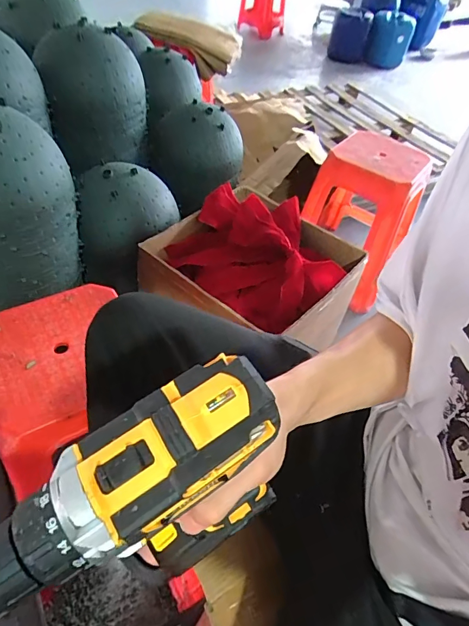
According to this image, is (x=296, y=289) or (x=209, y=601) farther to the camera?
(x=296, y=289)

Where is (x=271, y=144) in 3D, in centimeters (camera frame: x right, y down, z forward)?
(18.0, -83.0, 201.8)

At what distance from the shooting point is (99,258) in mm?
1056

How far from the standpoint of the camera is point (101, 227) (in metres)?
1.023

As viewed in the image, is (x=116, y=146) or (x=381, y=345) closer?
(x=381, y=345)

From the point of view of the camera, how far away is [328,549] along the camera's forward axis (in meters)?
0.417

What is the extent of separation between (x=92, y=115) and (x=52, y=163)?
1.370ft

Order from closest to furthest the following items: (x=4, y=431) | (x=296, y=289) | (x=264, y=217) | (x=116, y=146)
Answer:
(x=4, y=431), (x=296, y=289), (x=264, y=217), (x=116, y=146)

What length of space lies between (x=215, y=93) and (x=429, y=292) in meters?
2.379

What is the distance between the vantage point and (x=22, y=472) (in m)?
0.652

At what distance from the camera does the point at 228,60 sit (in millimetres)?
1844

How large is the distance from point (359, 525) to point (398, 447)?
0.296 feet

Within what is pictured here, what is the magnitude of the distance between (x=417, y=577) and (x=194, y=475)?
0.307 m

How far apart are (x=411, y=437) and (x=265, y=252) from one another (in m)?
0.708

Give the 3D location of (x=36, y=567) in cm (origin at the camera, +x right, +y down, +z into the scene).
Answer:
(-8.9, 11.4, 18.4)

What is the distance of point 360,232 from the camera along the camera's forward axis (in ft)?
6.190

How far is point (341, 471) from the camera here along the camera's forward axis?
1.517 ft

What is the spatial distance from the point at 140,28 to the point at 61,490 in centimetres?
212.3

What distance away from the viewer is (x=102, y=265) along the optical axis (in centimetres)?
106.8

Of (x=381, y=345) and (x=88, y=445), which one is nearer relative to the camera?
(x=88, y=445)

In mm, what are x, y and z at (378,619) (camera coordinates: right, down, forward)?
(135, 286, 383)

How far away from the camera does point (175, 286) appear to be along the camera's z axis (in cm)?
101.2

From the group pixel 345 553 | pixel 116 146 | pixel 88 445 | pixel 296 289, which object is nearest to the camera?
pixel 88 445
